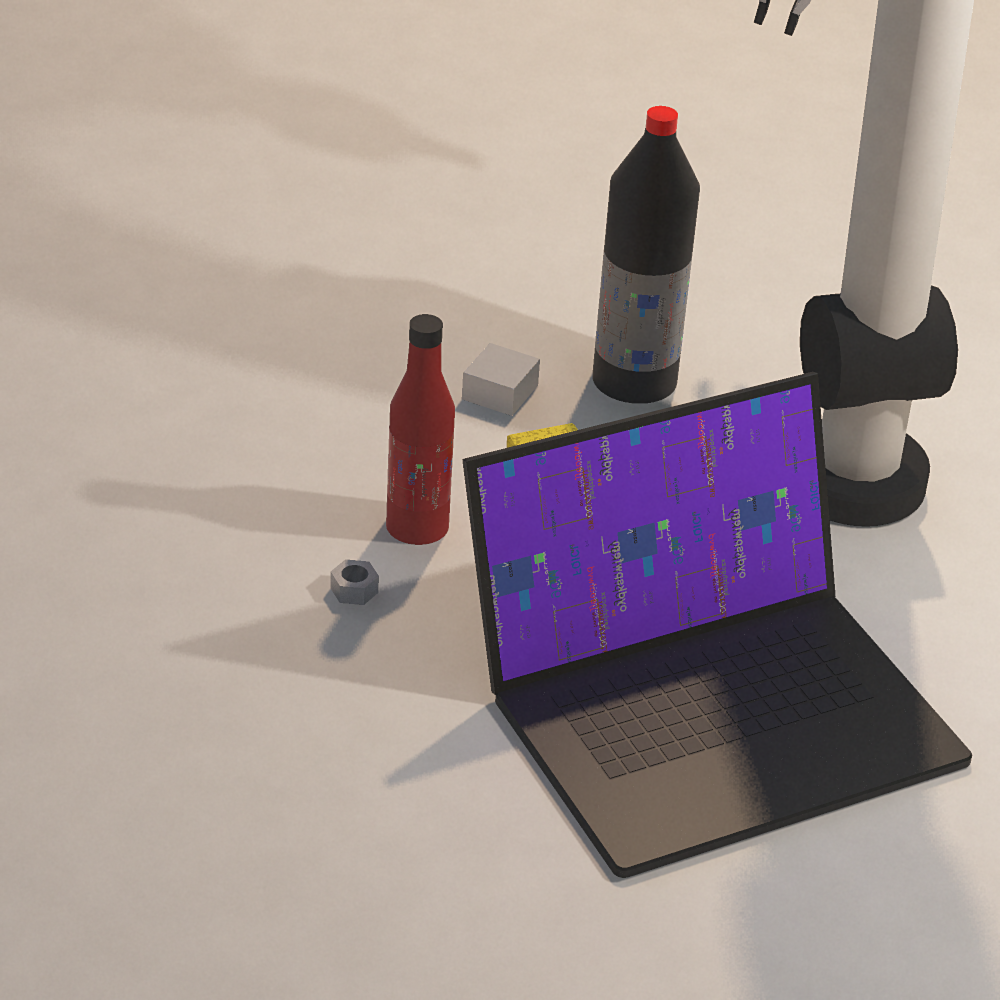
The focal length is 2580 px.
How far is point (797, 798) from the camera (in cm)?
216.7
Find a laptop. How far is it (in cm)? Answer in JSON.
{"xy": [688, 628], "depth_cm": 231.9}
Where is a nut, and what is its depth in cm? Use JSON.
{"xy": [354, 582], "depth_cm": 234.4}
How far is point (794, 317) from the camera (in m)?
2.762
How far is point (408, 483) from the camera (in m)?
2.381
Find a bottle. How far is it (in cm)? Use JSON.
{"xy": [421, 441], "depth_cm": 234.9}
